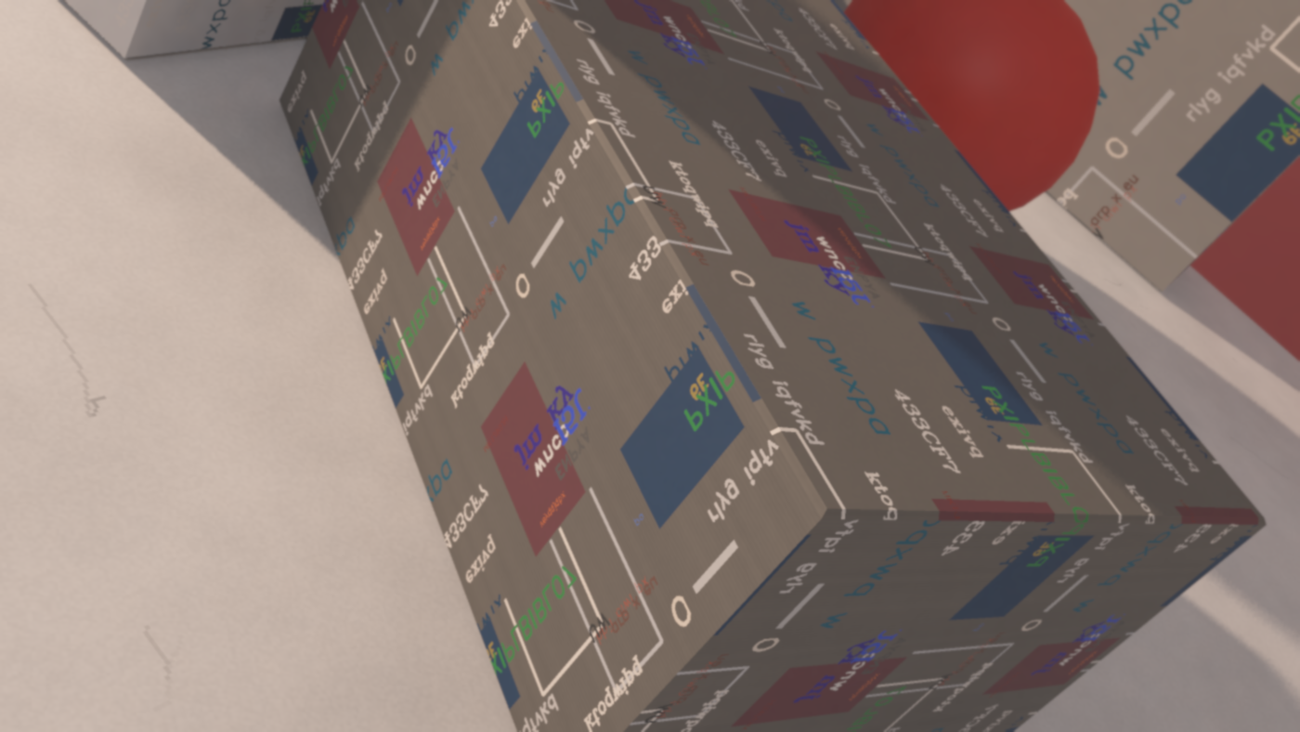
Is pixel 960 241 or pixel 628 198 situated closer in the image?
pixel 628 198

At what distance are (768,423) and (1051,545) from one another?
0.170 ft

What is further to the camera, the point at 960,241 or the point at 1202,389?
the point at 1202,389

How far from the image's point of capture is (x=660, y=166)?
0.18 meters

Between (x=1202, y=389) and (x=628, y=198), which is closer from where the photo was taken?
(x=628, y=198)

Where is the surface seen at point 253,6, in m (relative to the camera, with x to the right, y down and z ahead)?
(-0.080, -0.073, 0.263)

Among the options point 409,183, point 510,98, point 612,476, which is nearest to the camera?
point 612,476

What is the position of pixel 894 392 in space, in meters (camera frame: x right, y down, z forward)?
(0.032, 0.003, 0.170)

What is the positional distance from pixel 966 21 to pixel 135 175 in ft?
0.75

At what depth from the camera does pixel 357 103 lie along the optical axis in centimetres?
23.6

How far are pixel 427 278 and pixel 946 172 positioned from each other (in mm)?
101

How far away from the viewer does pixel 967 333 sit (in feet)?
0.64

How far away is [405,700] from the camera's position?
0.18 meters

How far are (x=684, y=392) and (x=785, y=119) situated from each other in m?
0.08

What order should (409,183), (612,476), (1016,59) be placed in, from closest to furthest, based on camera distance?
(612,476), (409,183), (1016,59)

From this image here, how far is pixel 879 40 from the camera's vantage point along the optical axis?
368 mm

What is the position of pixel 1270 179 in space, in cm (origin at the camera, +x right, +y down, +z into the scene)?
(22.1, -6.6, 46.2)

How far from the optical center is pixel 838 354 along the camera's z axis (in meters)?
0.17

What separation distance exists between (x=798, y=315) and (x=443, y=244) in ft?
0.21

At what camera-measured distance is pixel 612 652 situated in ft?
0.55

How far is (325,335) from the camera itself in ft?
0.72

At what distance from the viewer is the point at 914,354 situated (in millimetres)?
181

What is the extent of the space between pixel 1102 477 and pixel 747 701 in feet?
0.20
